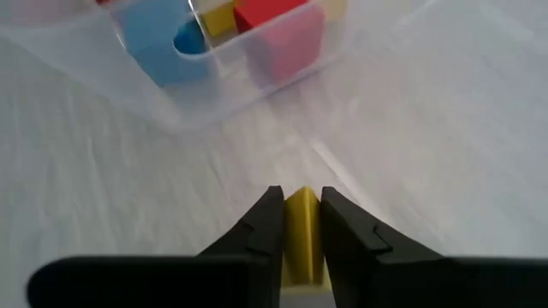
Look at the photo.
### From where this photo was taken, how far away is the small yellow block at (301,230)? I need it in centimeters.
8.7 centimeters

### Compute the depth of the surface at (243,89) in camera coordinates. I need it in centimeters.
15.1 centimeters

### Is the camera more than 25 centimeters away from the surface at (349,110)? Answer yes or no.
no

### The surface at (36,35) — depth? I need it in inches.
7.2 inches

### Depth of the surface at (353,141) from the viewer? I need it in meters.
0.135 meters

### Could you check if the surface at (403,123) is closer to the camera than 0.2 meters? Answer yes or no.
yes

